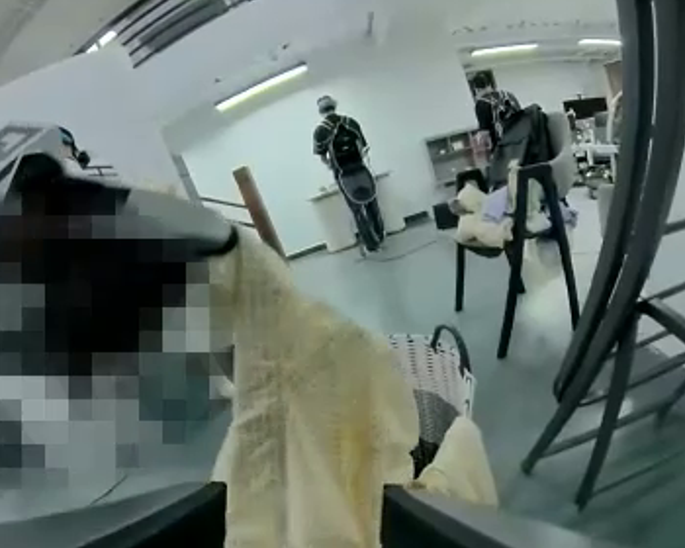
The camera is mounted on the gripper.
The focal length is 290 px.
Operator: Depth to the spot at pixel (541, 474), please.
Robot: around 0.54 meters
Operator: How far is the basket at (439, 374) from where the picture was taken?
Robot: around 0.55 meters
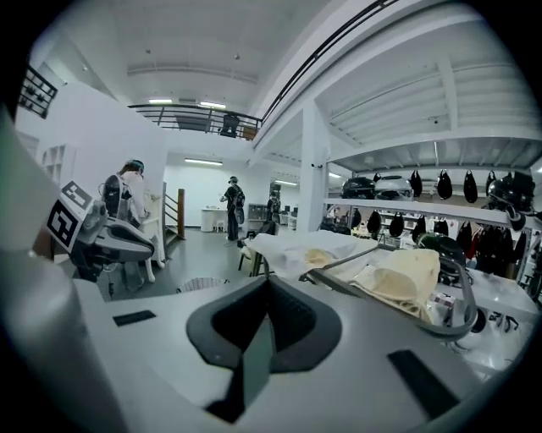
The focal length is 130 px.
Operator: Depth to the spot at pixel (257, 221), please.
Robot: around 5.08 meters
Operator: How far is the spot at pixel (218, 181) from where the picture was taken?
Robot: around 4.40 meters
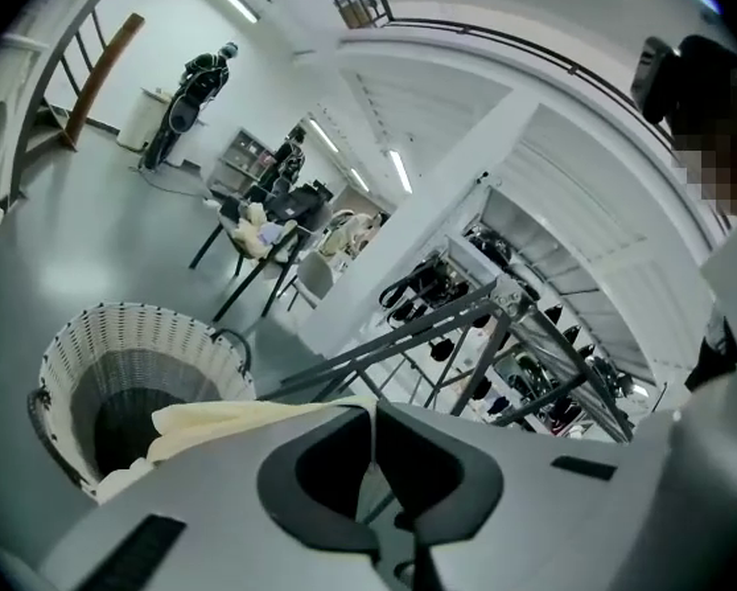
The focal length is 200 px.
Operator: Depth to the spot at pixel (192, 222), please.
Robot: around 1.37 meters
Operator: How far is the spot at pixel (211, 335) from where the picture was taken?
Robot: around 0.39 meters
